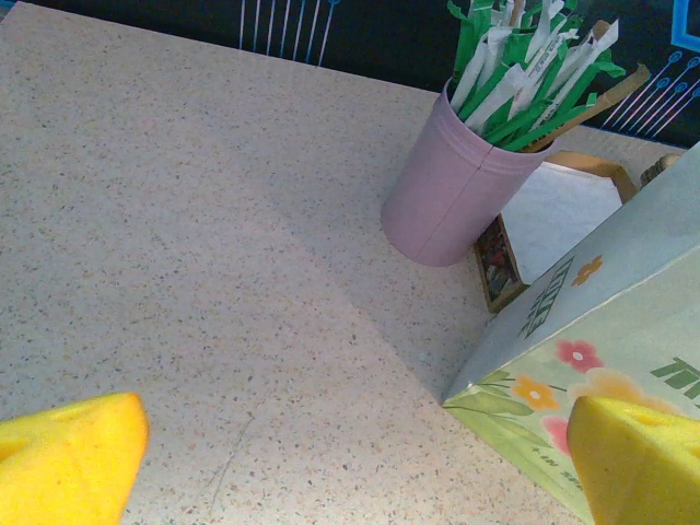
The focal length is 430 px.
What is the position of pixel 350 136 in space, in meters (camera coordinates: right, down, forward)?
(0.001, -0.155, 0.525)

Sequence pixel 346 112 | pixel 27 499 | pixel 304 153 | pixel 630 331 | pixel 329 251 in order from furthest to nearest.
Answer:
pixel 346 112 → pixel 304 153 → pixel 329 251 → pixel 630 331 → pixel 27 499

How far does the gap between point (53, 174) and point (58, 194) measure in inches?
0.96

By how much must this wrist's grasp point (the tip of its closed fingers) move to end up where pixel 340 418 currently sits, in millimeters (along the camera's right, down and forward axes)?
(-8, 87, 237)

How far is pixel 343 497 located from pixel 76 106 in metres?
0.451

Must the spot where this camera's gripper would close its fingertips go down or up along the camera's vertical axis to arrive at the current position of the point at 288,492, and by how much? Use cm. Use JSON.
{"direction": "down", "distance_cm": 12.5}

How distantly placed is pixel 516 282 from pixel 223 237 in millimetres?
274

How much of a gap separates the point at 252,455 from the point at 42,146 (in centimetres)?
34.5

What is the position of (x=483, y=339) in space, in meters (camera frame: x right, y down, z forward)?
(0.121, 0.070, 0.383)

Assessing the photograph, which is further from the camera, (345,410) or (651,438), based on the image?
(345,410)

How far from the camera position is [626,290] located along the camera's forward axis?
19.5 centimetres

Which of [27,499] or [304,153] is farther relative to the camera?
[304,153]

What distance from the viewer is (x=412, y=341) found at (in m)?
0.386

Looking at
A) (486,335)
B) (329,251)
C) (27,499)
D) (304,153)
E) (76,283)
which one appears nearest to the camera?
(27,499)

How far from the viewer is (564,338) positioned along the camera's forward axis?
23.4cm

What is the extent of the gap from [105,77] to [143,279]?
271 millimetres

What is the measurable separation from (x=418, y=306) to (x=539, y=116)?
195 millimetres

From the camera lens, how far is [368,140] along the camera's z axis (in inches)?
20.86

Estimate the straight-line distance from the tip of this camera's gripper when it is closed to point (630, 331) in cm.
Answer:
17.5

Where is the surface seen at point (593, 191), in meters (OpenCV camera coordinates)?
(0.308, -0.088, 0.534)

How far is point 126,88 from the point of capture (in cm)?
46.9

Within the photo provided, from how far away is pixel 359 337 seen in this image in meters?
0.374

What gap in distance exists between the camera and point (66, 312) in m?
0.320

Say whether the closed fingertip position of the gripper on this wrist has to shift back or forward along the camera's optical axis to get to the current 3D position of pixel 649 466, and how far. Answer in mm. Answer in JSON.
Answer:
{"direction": "back", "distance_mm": 24}

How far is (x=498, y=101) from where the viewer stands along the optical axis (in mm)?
285

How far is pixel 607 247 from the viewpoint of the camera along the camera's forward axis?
0.254m
